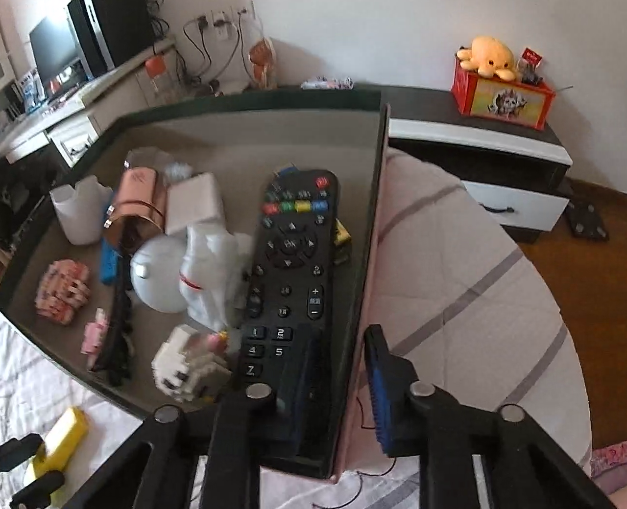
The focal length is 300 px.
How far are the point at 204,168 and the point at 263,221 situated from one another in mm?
129

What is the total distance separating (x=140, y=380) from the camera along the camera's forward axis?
0.143 meters

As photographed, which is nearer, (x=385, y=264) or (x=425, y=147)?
(x=385, y=264)

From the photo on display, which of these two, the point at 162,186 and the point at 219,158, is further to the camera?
the point at 219,158

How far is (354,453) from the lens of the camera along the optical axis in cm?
11.6

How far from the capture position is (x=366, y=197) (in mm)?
202

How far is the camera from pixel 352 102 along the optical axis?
0.208m

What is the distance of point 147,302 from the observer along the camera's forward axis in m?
0.141

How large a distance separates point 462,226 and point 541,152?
0.837 m

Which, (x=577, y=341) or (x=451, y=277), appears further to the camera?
(x=577, y=341)

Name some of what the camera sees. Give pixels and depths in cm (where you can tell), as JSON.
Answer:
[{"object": "orange plush", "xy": [488, 54], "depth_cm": 64.3}, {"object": "white cup", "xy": [80, 210], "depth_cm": 19.0}, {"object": "side wall", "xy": [373, 198], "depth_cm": 12.7}, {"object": "black remote", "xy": [294, 237], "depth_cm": 15.3}, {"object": "monitor", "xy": [54, 46]}, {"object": "low nightstand", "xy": [505, 154], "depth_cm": 73.3}]

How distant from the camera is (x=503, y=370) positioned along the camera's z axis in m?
0.124

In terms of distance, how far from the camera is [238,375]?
12.6 centimetres

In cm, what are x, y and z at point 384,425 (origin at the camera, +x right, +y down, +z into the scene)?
(1.8, 4.6, 7.0)

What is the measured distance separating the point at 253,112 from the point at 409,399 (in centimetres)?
23.7

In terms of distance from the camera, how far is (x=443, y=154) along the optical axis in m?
0.818

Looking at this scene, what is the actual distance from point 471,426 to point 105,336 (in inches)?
7.33

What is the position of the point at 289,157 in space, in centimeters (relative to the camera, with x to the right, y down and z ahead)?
(-2.1, -8.1, 24.3)
